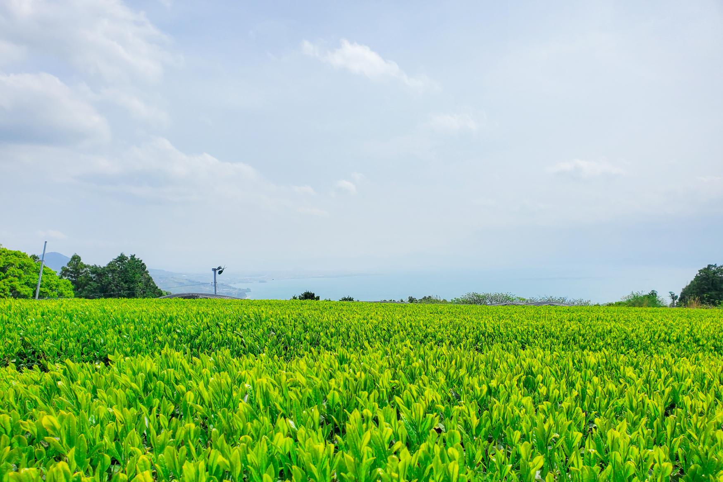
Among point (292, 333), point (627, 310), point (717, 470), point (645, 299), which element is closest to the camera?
point (717, 470)

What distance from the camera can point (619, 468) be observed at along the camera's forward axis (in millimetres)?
1805

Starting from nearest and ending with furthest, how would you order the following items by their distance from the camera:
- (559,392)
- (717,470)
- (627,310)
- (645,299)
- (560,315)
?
(717,470) < (559,392) < (560,315) < (627,310) < (645,299)

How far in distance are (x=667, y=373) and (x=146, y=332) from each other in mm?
6962

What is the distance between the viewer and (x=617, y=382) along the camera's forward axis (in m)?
3.40

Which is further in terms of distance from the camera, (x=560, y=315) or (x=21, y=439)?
(x=560, y=315)

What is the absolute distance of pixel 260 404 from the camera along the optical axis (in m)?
2.53

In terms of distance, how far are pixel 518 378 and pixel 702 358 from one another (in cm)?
310

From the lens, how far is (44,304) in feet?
33.0

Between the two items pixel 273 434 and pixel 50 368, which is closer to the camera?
pixel 273 434

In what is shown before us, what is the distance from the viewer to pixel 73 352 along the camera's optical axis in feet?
18.7

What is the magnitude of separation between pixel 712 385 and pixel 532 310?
7.90 metres

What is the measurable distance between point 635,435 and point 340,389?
175cm

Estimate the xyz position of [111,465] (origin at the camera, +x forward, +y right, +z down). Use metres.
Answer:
(2.17, -1.39, 1.25)

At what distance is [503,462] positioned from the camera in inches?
76.4

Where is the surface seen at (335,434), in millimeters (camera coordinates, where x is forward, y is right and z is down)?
(2311, -154, 1142)

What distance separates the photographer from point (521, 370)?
346 cm

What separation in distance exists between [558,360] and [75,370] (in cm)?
450

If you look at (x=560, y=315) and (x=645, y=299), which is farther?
(x=645, y=299)

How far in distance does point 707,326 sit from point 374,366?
25.2ft

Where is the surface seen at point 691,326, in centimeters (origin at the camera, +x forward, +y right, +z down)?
(756, 638, 166)

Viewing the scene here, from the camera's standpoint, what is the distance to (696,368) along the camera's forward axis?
373 cm

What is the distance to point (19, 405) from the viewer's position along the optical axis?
8.74 feet
